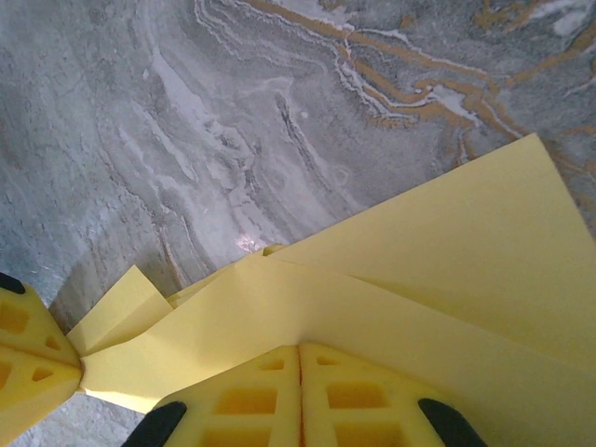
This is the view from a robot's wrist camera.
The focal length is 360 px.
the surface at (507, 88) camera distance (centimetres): 6.8
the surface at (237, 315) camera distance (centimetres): 9.8
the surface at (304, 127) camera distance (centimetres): 8.6
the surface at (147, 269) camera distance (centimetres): 11.5
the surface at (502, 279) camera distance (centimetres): 7.1
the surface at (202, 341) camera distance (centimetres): 10.3
